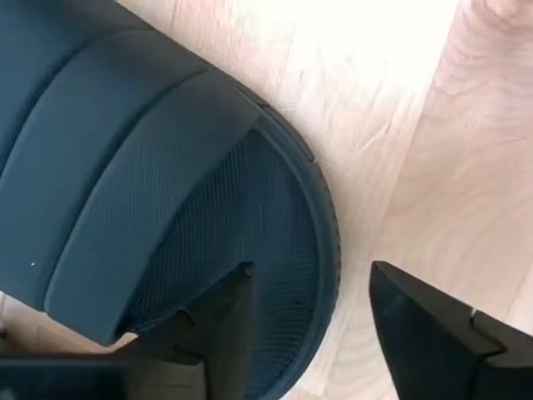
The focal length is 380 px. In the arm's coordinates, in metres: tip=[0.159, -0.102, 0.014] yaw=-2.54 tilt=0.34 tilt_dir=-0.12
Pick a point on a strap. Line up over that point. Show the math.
Strap: pixel (67, 151)
Spot straight below the gripper: (306, 274)
Offset right in the picture: about -0.054 m
Offset up in the picture: about 0.037 m
Picture right, in the arm's axes = (cos(yaw), sin(yaw)) = (cos(-2.54), sin(-2.54)) = (-0.824, -0.566)
Picture up, in the arm's axes = (-sin(yaw), cos(yaw)) = (0.566, -0.824)
Move = offset right * picture right + offset up * picture up = -0.054 * (-0.824, -0.566) + 0.037 * (0.566, -0.824) = (0.065, 0.000) m
Goal = tip + move = (0.159, -0.102) + (0.065, 0.000) = (0.224, -0.102) m
Distance to move = sqrt(0.065^2 + 0.000^2) = 0.065 m
Lined up already (within 0.02 m)? 0.065 >= 0.02, so no
